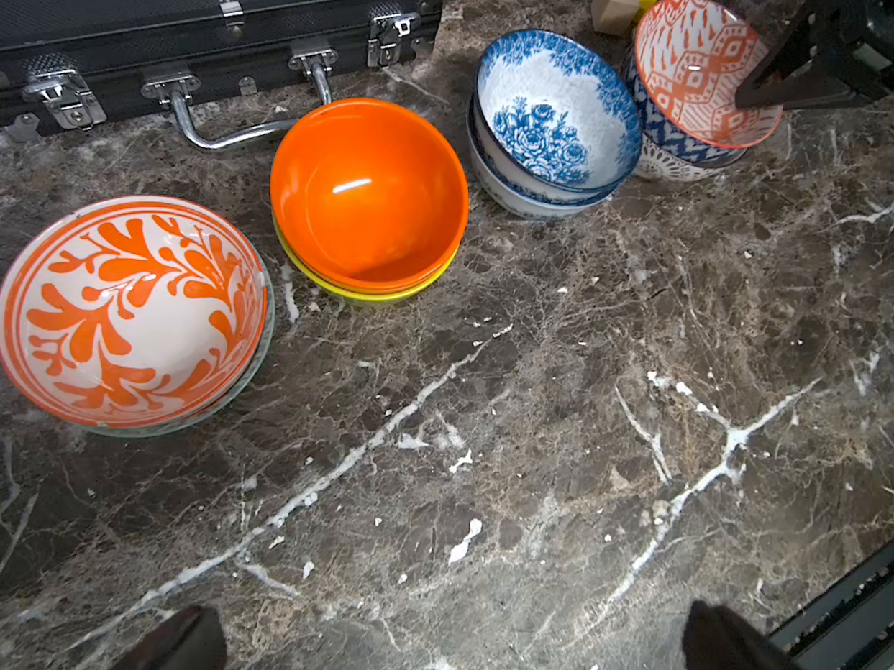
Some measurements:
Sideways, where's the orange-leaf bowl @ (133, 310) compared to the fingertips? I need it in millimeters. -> That's 175 mm to the left.
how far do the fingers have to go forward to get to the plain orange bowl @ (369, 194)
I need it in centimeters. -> 25.7 cm forward.
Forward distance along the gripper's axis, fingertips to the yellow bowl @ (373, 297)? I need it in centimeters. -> Around 19.2 cm forward.
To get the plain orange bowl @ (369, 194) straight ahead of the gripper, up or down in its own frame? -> Go up.
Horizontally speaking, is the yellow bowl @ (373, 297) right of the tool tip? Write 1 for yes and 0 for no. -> 0
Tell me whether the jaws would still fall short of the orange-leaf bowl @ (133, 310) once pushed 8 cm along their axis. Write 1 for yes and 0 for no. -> 1
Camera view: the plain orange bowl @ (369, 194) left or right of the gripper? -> I'd say left.
